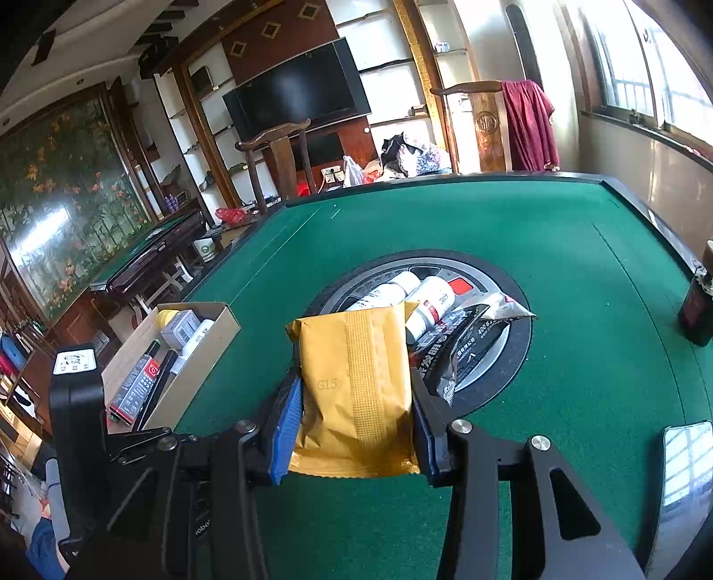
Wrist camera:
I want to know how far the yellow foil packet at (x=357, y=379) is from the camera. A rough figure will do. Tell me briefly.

Looks like 10 centimeters.

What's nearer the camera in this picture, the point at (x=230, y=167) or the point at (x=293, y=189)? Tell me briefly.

The point at (x=293, y=189), I think.

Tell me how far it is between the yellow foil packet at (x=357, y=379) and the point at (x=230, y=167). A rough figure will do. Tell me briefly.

roughly 306 centimeters

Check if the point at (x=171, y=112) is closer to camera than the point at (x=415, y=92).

nope

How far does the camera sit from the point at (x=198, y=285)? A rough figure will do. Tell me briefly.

Estimated at 47 centimeters.

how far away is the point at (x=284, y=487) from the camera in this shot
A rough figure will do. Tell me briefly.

Roughly 16 centimeters from the viewpoint.

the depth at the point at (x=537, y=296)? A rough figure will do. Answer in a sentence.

Its depth is about 23 centimeters.

